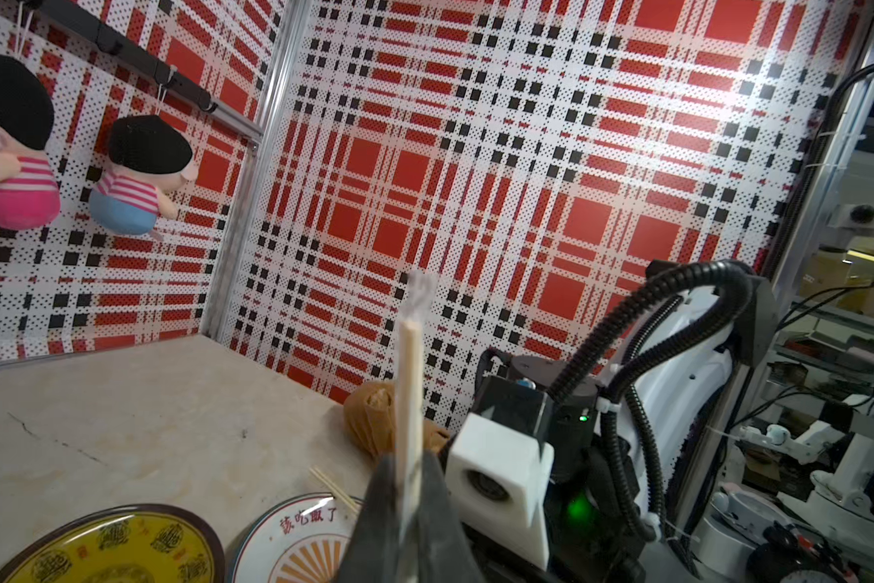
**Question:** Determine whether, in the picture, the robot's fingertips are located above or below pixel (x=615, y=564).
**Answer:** The robot's fingertips appear above pixel (x=615, y=564) in the picture.

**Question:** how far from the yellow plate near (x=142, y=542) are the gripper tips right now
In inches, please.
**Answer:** Straight-line range from the fingertips to the yellow plate near (x=142, y=542): 13.9 inches.

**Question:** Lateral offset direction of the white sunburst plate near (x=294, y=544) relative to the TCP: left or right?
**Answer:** For alignment with the white sunburst plate near (x=294, y=544), the direction of travel is left.

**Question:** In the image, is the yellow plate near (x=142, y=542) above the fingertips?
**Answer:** No.

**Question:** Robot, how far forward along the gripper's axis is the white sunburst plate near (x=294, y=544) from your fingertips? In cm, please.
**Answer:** Counting only the direction the gripper points, the white sunburst plate near (x=294, y=544) is ahead of the jaw tips by 13.1 centimeters.

